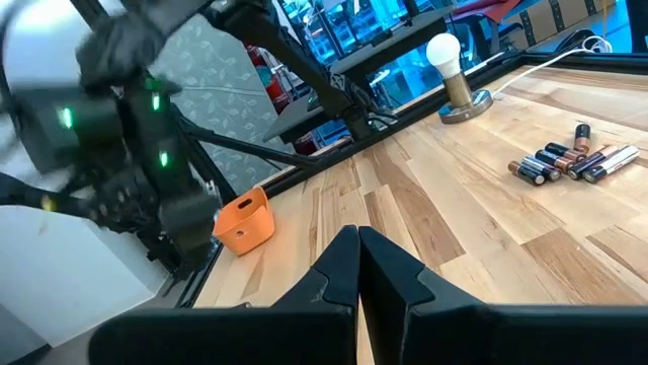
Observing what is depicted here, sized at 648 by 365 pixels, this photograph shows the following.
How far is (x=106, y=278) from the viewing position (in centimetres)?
258.7

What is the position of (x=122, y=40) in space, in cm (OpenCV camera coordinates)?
(-20.6, -14.3, 32.4)

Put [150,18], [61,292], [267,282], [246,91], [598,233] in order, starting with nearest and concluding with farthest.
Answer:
[598,233], [150,18], [267,282], [246,91], [61,292]

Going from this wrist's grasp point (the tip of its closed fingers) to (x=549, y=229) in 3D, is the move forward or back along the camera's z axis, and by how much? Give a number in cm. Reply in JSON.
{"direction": "forward", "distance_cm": 19.5}

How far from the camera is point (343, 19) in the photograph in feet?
10.319

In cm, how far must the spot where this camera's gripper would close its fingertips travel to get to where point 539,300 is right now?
22.0

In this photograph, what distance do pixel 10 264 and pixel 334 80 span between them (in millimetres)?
3092

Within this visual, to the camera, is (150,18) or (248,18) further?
(248,18)

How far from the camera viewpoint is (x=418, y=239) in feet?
1.270

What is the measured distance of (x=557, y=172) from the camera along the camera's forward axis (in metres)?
0.349

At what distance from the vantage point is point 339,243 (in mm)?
88

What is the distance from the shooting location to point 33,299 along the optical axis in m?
2.580

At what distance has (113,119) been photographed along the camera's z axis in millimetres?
306

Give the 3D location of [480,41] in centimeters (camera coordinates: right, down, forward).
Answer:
(126.1, -118.7, 271.2)

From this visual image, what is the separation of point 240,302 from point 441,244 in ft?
0.953

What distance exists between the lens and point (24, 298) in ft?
8.424

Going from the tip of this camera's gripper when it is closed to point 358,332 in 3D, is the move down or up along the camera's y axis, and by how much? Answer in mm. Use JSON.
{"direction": "down", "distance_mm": 123}

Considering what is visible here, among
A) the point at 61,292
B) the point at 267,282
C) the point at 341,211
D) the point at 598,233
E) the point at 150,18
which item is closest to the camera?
the point at 598,233

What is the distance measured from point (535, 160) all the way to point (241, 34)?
0.476 m

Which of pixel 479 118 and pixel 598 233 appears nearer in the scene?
pixel 598 233

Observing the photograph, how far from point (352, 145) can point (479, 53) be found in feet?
8.526

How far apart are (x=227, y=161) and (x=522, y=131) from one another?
2212 mm

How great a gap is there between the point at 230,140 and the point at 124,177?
431 mm

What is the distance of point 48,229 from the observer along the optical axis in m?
2.395

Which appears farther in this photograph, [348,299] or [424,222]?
[424,222]

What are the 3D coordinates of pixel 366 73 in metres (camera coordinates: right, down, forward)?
(0.130, -0.383, 1.139)

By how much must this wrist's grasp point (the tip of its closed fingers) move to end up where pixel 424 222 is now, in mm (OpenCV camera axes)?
(109, 29, 301)
